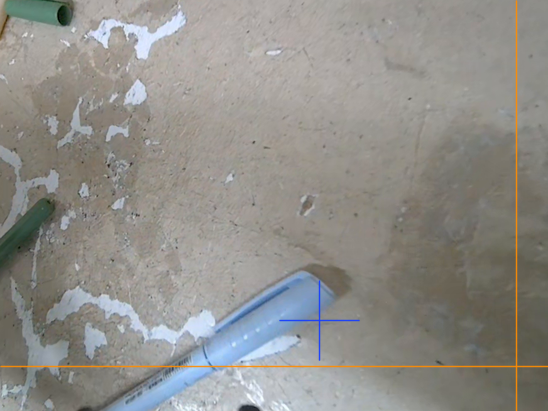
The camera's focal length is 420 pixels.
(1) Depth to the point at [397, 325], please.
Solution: 179 mm
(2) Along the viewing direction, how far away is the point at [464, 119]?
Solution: 183 mm
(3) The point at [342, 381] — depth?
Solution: 181 mm
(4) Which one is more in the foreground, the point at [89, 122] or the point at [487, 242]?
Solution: the point at [487, 242]
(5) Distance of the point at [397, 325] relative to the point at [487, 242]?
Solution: 41 mm
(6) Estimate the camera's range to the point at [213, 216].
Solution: 204 mm
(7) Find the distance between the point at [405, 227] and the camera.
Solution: 183 mm
